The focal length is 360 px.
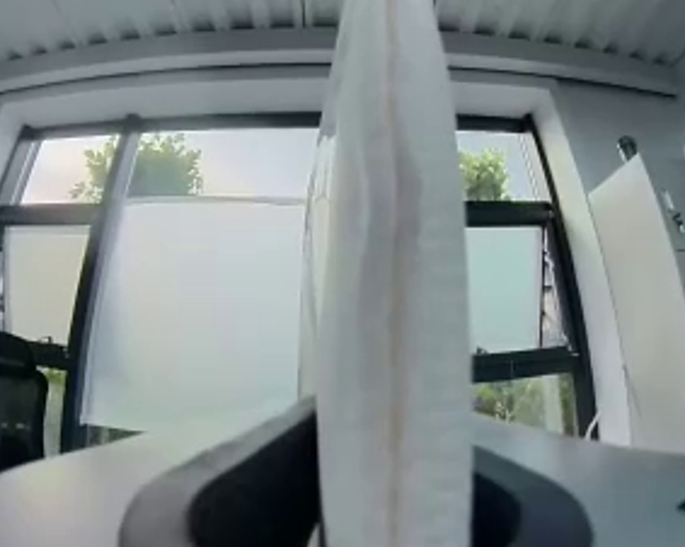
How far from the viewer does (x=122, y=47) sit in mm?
1718

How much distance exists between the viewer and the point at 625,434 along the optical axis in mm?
1329

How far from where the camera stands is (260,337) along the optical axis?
69.55 inches

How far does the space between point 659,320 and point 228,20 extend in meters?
2.545

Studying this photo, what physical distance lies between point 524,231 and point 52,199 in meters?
2.986

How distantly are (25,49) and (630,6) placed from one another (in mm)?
3865

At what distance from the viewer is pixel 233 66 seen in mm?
1796

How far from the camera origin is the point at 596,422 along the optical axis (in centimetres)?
153.6

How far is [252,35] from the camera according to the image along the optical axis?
5.673 feet

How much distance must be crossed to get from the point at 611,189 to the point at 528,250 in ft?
1.938

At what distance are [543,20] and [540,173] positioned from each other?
2.969ft

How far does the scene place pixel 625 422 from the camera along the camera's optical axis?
133.5 centimetres

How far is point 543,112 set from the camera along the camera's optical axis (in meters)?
1.875

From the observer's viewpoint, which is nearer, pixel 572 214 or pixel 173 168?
pixel 572 214

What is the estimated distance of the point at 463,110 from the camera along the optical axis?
2012 millimetres

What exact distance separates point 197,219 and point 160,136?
0.699 m

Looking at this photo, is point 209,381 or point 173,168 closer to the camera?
point 209,381

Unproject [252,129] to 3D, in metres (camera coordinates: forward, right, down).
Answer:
(2.083, -0.557, -0.882)

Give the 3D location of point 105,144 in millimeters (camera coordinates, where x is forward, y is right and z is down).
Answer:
(2099, -1626, -838)

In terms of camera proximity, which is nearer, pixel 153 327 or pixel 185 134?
pixel 153 327

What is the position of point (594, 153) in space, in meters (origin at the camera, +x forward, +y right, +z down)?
(1.684, 1.381, -0.609)
